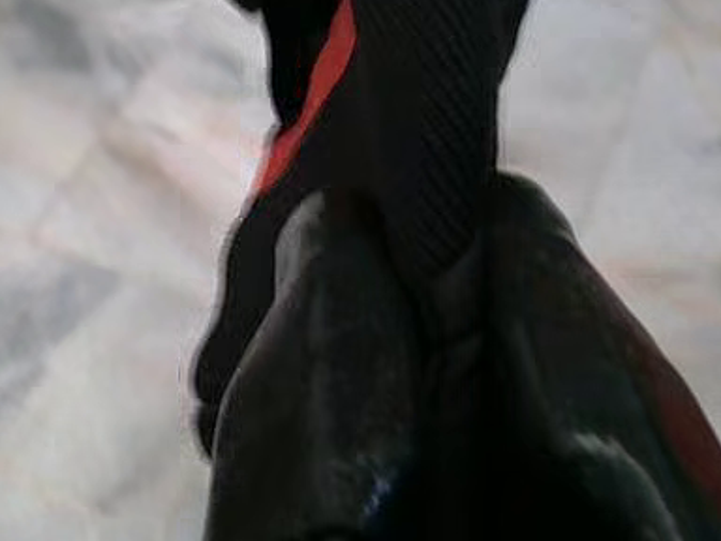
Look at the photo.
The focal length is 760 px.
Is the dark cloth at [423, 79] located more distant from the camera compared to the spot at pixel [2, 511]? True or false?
False
